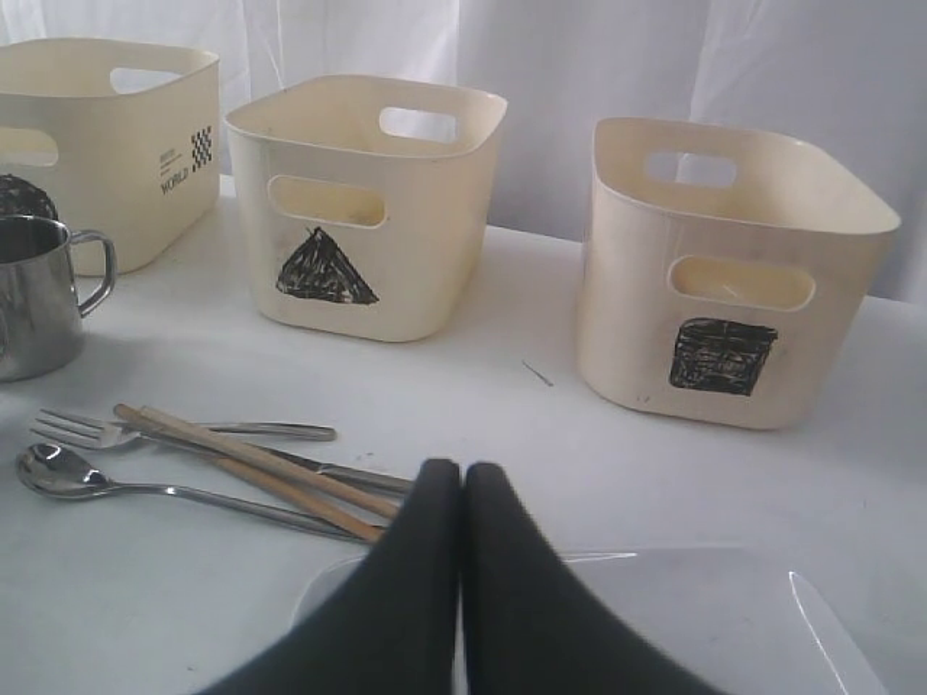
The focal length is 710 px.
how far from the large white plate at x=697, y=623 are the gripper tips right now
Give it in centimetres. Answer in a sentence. The large white plate at x=697, y=623 sits 25.7 cm from the gripper's fingertips.
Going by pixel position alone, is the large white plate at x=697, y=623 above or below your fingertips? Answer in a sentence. The large white plate at x=697, y=623 appears below the fingertips in the 2D image.
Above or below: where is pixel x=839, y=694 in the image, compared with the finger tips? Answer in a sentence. In the image, pixel x=839, y=694 is below the finger tips.
